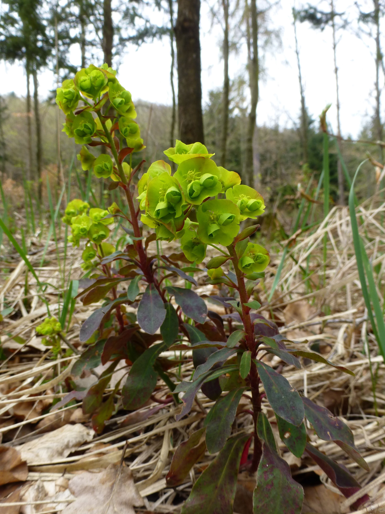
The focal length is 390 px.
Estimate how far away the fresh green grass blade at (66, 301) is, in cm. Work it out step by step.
Edges: (72, 280), (61, 326)
Real size ≈ 6.9 cm
Apparent size = √((72 − 61)² + (326 − 280)²) = 47 px
Distance from the camera = focal length × real size ÷ apparent size = 390 × 6.9 ÷ 47 = 57.3 cm
